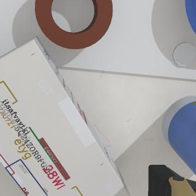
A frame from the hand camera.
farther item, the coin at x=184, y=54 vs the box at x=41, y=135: coin
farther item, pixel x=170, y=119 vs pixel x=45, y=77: pixel x=170, y=119
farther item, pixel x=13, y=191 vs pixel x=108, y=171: pixel x=13, y=191
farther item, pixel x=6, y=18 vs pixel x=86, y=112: pixel x=86, y=112
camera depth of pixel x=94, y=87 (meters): 0.232
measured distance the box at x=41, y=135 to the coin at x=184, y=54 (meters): 0.130
